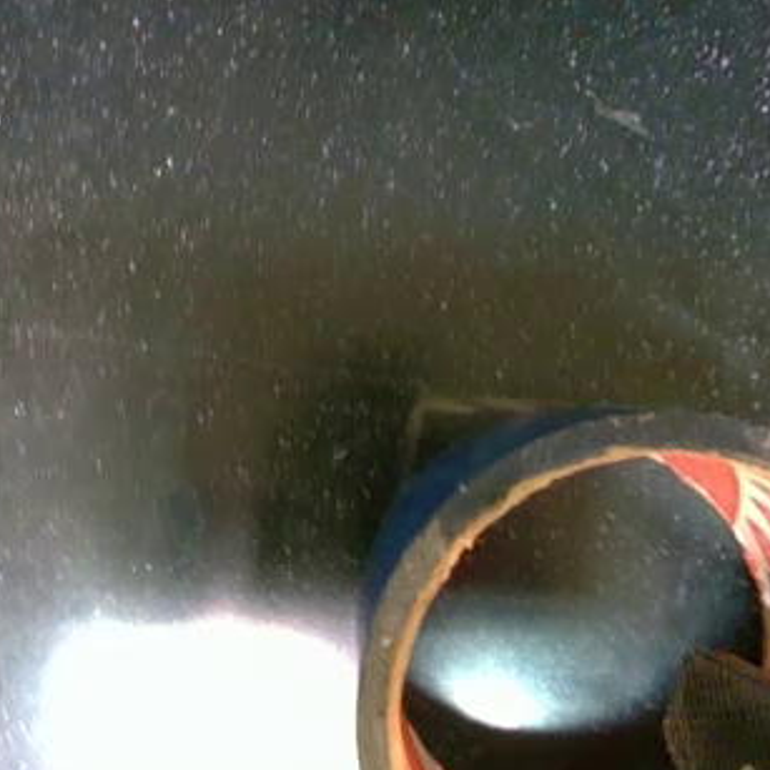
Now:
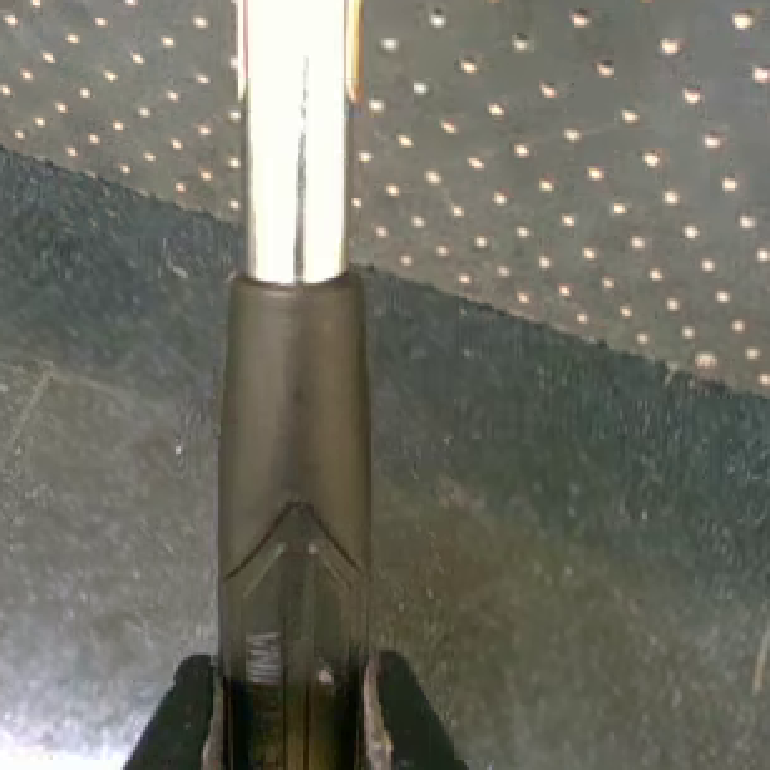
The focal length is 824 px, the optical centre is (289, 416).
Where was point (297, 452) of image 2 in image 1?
moved
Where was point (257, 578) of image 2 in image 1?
moved
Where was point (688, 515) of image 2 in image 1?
out of view
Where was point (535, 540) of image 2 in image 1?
out of view
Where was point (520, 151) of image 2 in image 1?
out of view
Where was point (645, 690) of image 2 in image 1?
out of view
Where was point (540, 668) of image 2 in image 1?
out of view
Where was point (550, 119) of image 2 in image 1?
out of view
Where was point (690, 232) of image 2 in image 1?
out of view
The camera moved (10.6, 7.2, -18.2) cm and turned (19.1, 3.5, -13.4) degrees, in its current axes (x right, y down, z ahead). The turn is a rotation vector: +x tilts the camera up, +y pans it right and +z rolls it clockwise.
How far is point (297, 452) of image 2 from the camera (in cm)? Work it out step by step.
In image 1: it moved, so can't triangulate
Depth by eye: about 8.0 cm
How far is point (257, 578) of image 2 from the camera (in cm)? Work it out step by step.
In image 1: it moved, so can't triangulate
Depth by eye: about 8.3 cm
